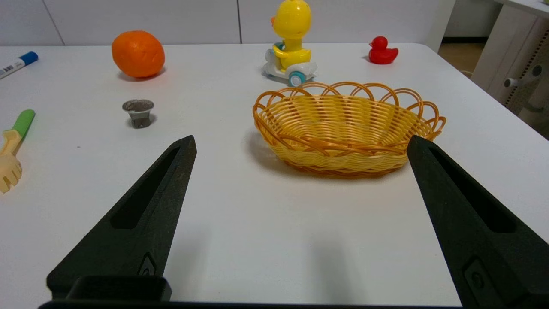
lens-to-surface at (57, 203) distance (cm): 26
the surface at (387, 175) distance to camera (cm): 28
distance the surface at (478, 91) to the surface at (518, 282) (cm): 46
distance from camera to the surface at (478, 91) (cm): 42
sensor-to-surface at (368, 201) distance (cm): 26
